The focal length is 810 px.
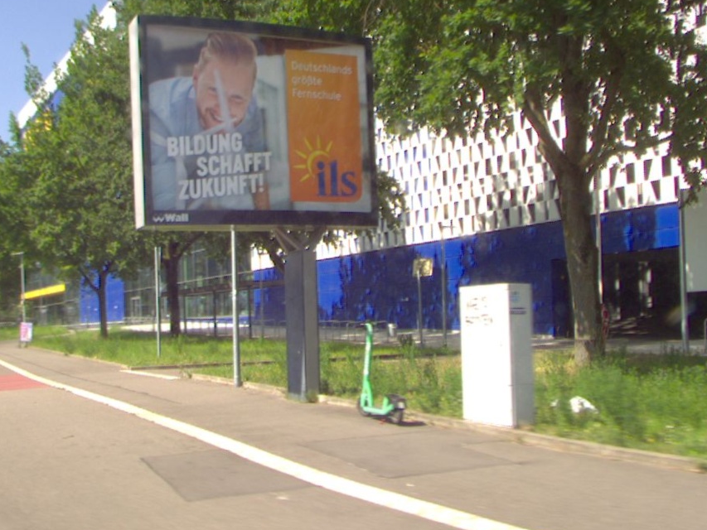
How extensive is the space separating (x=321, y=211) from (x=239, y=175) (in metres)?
1.40

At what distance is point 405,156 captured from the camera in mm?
42259

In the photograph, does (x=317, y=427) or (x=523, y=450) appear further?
(x=317, y=427)

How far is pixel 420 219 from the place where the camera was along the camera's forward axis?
1615 inches

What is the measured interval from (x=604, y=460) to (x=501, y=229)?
29.5 m

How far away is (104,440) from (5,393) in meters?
7.56

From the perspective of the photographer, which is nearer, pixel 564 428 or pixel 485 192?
pixel 564 428

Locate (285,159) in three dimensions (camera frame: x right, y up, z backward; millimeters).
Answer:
(-1034, 1495, -12100)

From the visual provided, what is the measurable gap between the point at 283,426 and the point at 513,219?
91.0 feet

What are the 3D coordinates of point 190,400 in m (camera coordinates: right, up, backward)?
(-2.57, -2.05, -12.51)

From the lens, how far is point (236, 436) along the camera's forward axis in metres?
8.80

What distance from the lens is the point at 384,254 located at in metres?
43.6

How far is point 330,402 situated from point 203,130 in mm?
4137

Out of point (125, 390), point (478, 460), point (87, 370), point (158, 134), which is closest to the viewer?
point (478, 460)

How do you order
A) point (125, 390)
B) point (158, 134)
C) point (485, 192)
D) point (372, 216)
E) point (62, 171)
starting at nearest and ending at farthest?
point (158, 134)
point (372, 216)
point (125, 390)
point (62, 171)
point (485, 192)

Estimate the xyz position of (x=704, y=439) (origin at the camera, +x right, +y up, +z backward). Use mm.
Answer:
(3417, -1671, -8566)

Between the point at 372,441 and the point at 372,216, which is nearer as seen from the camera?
the point at 372,441

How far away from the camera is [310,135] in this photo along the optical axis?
40.4 feet

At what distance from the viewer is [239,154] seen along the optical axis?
1175 cm

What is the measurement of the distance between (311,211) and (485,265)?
2603 cm

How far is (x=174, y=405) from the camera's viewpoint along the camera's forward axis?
11.8m

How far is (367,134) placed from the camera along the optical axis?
12808mm

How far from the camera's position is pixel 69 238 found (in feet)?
128
